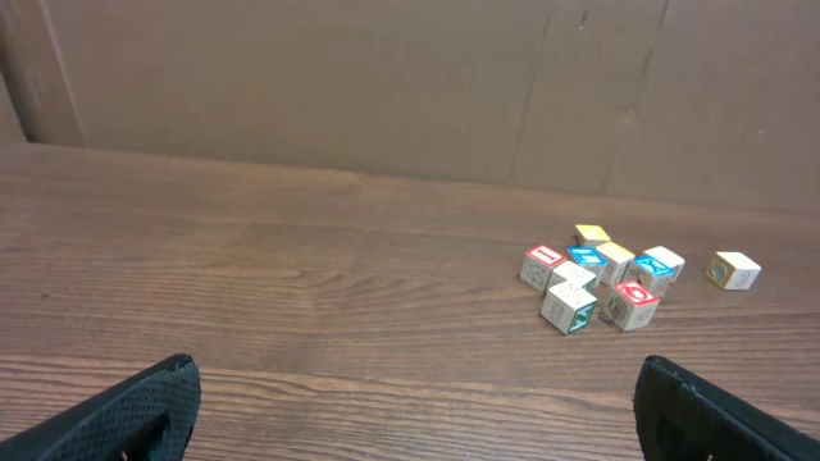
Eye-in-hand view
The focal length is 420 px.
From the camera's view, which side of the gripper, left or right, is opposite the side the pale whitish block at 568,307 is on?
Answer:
left
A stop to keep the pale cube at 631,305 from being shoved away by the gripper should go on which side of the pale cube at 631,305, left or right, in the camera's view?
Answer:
right
